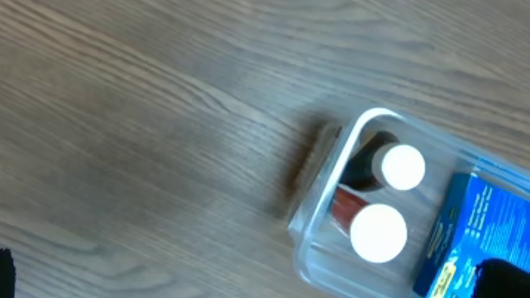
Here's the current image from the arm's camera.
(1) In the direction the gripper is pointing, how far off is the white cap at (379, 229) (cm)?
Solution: 15.2 cm.
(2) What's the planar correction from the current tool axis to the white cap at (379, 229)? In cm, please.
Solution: 8.1 cm right, 11.7 cm down.
